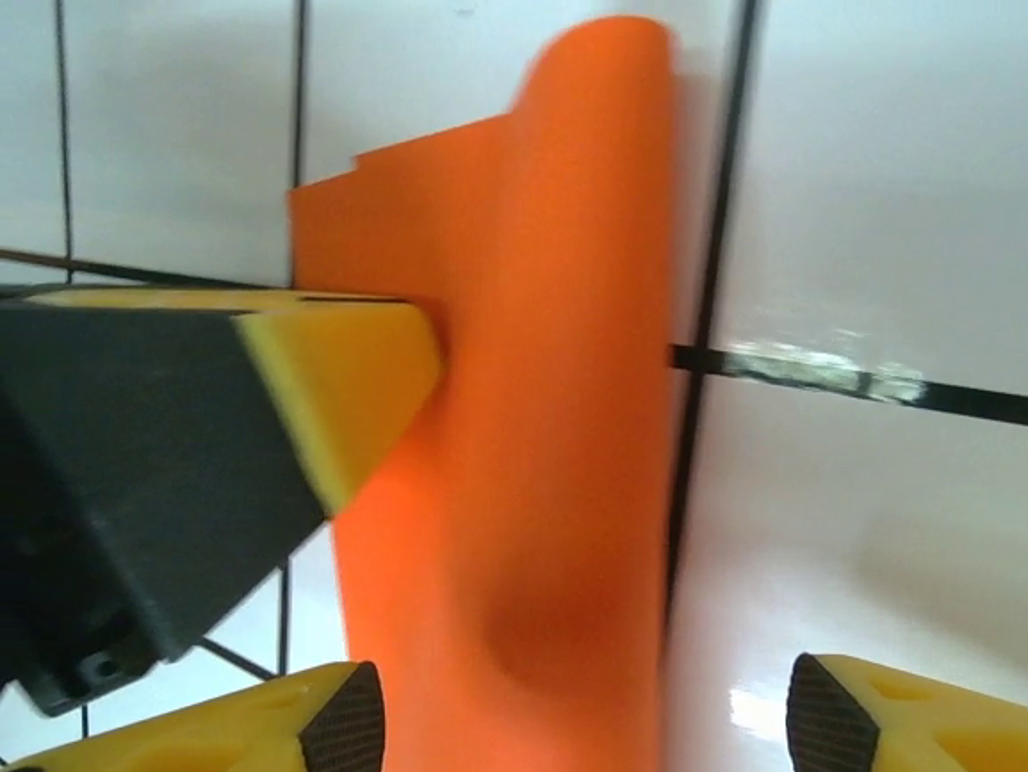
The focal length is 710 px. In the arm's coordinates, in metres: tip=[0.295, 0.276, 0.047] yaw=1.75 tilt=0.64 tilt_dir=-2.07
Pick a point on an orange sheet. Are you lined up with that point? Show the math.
Orange sheet: at (501, 548)
Going straight down, the gripper lands at: (644, 647)
Offset right in the image: about -0.020 m
Offset up in the image: about 0.016 m
Image right, in the arm's axes = (cos(yaw), sin(yaw)) = (cos(1.75), sin(1.75)) = (-0.178, 0.984)
Image up, in the arm's axes = (-sin(yaw), cos(yaw)) = (-0.984, -0.178)
Move = offset right * image right + offset up * image up = -0.020 * (-0.178, 0.984) + 0.016 * (-0.984, -0.178) = (-0.012, -0.023) m
New position = tip + move = (0.295, 0.276) + (-0.012, -0.023) = (0.283, 0.253) m
Distance to move = sqrt((-0.012)^2 + (-0.023)^2) = 0.026 m
Lined up (within 0.02 m)? 0.026 >= 0.02, so no
